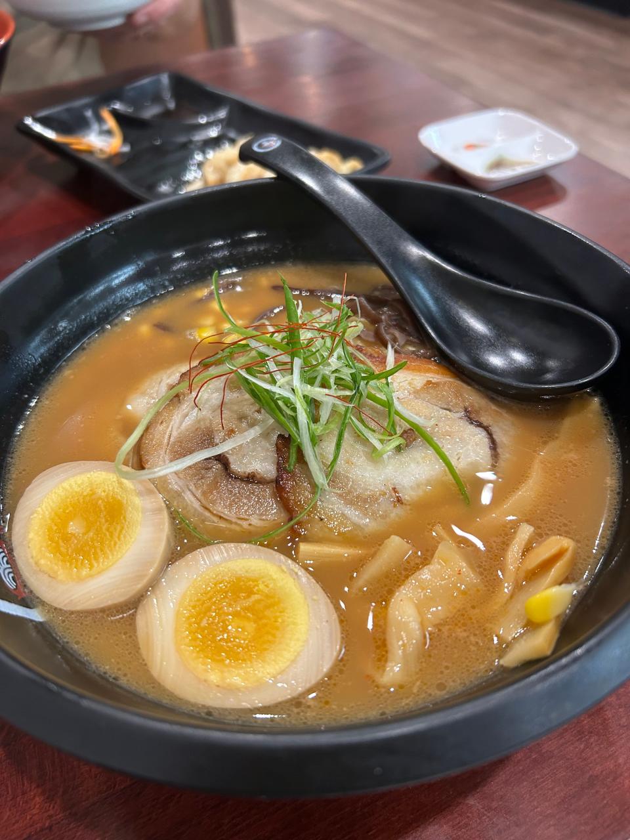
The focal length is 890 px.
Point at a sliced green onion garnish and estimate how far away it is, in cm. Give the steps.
Location: (302, 393)
Endpoints: (161, 398), (425, 423)
Apparent span = sqrt((425 - 161)^2 + (423 - 398)^2) = 265 px
Actual span ≈ 8.3 cm
Distance from the camera = focal length * actual span / apparent span = 890 * 8.3 / 265 = 27.9 cm
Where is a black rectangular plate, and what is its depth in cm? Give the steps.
Location: (178, 132)
Endpoints: (20, 128), (387, 153)
Apparent span = sqrt((387 - 20)^2 + (153 - 128)^2) = 368 px
Actual span ≈ 19.5 cm
Distance from the camera = focal length * actual span / apparent span = 890 * 19.5 / 368 = 47.2 cm
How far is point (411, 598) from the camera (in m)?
0.245
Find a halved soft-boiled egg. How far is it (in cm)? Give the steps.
Location: (237, 627)
Endpoints: (136, 623), (339, 632)
Apparent span = sqrt((339 - 136)^2 + (632 - 623)^2) = 203 px
Actual span ≈ 5.3 cm
Distance from the camera = focal length * actual span / apparent span = 890 * 5.3 / 203 = 23.2 cm
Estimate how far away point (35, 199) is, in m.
0.427
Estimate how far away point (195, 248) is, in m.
0.344
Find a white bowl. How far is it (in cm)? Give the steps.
Location: (497, 146)
Endpoints: (417, 138), (577, 151)
Apparent span = sqrt((577 - 417)^2 + (151 - 138)^2) = 161 px
Actual span ≈ 8.0 cm
Distance from the camera = focal length * actual span / apparent span = 890 * 8.0 / 161 = 44.2 cm
